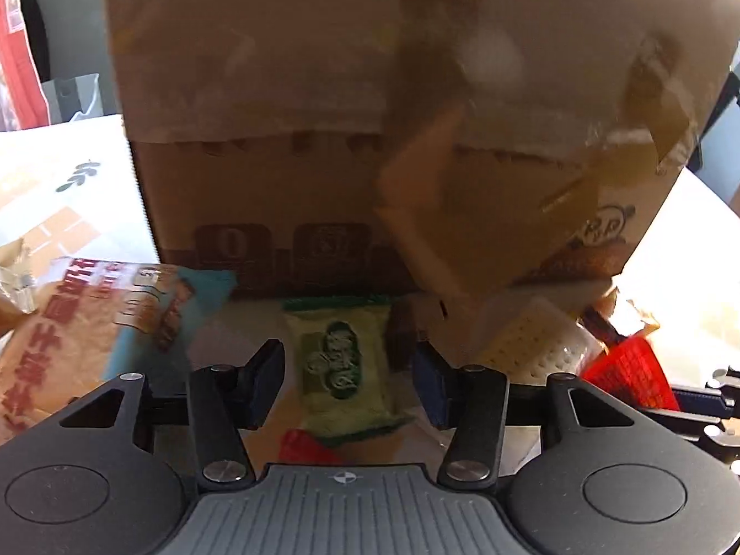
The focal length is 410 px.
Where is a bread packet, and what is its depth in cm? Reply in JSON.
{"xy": [3, 280], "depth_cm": 14.4}
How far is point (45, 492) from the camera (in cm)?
4.6
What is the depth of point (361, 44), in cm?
12.6
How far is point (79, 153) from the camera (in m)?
0.309
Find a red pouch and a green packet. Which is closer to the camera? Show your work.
Red pouch: pixel (628, 373), depth ≈ 15.7 cm
Green packet: pixel (337, 332), depth ≈ 18.3 cm
Compare the depths: 15.7 < 18.3
Answer: red pouch
